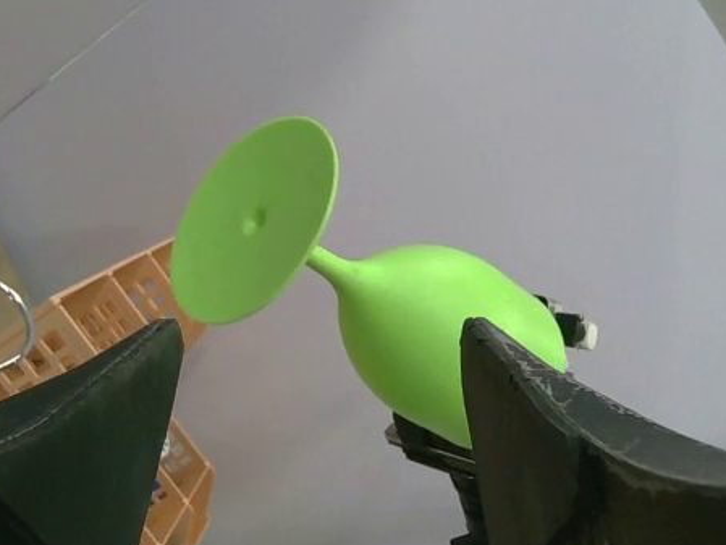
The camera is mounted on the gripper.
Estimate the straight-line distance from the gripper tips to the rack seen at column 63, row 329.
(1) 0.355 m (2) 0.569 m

1

